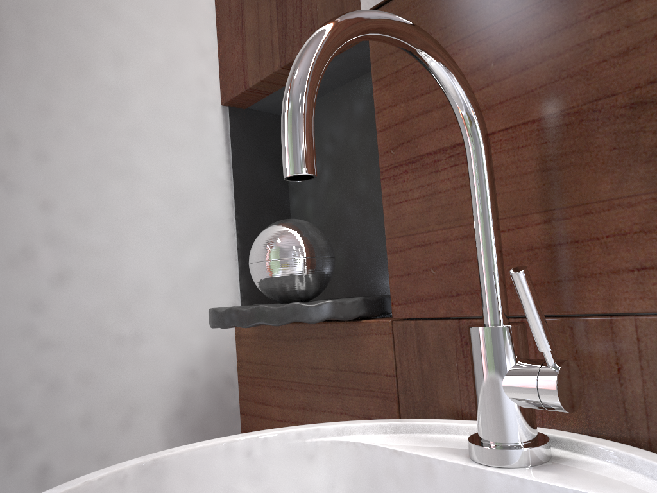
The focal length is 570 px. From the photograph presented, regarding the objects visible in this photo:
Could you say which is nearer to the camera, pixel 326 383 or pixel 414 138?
pixel 414 138

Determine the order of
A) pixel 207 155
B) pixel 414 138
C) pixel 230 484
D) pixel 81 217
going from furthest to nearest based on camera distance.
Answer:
pixel 207 155, pixel 81 217, pixel 414 138, pixel 230 484

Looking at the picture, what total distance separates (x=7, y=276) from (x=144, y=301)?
16 cm

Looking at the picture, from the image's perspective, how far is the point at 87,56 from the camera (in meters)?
0.72

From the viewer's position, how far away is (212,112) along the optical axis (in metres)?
0.83

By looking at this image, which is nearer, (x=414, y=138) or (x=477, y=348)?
(x=477, y=348)

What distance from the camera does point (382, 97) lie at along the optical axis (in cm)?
58

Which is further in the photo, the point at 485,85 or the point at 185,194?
the point at 185,194

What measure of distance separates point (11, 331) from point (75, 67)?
0.33 meters

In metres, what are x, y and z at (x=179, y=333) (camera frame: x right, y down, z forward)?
(-0.20, 0.12, 0.76)

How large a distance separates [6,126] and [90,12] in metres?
0.19

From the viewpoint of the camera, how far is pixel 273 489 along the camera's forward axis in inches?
19.3

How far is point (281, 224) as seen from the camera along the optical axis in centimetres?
66

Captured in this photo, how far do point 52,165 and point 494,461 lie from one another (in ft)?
1.92

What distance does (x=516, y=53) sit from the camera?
46 centimetres

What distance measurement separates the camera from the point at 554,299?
436 millimetres

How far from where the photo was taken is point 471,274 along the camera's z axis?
19.5 inches

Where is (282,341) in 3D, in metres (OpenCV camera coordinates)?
(-0.06, 0.12, 0.72)

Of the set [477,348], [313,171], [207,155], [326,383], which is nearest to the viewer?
[313,171]

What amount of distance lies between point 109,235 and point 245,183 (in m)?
0.22

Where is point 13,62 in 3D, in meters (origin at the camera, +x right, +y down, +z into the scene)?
(-0.37, -0.22, 0.67)

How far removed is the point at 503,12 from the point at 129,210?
0.50 meters

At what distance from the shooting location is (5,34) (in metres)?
0.67
